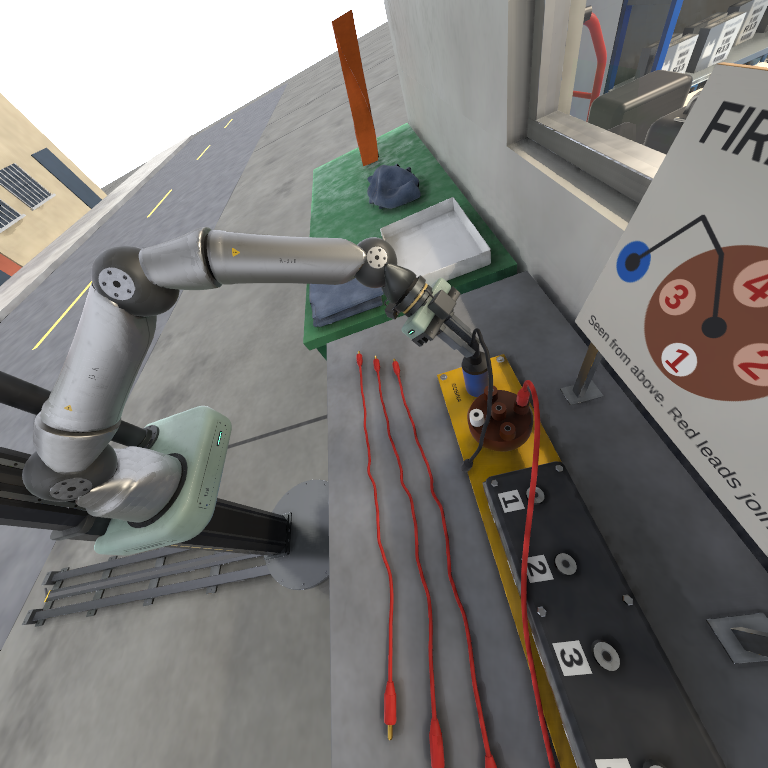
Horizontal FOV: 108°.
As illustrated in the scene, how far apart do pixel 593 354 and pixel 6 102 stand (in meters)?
20.90

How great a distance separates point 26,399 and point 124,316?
38.1 cm

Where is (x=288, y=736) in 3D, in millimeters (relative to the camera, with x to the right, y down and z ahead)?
(-354, 1305, 1032)

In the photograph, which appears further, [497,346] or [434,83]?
[434,83]

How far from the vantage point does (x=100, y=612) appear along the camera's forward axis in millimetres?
1569

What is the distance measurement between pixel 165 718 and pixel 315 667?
72.7 centimetres

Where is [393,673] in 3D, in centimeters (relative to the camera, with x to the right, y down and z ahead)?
(1.4, 43.5, 41.9)

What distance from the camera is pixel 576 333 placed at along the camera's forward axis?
619 mm

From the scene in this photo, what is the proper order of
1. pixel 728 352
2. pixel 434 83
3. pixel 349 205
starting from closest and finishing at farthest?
pixel 728 352 < pixel 434 83 < pixel 349 205

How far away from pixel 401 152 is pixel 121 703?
3.13 metres

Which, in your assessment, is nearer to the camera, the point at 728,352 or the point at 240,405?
the point at 728,352

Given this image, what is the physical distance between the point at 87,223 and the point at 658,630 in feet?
52.64

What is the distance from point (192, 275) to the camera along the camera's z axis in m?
0.40

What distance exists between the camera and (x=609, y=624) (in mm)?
308

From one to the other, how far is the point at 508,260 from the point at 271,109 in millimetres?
15814

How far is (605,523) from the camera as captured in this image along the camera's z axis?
43.1 centimetres

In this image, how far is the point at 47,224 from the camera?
35.155 feet

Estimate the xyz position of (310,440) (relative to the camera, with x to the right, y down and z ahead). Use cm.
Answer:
(-45.6, 35.0, 172.8)

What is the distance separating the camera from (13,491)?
522 mm

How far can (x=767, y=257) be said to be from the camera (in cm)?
22.2

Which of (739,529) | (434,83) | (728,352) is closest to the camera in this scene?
(728,352)

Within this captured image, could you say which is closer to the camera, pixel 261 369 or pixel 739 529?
pixel 739 529

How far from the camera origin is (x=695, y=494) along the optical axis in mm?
415
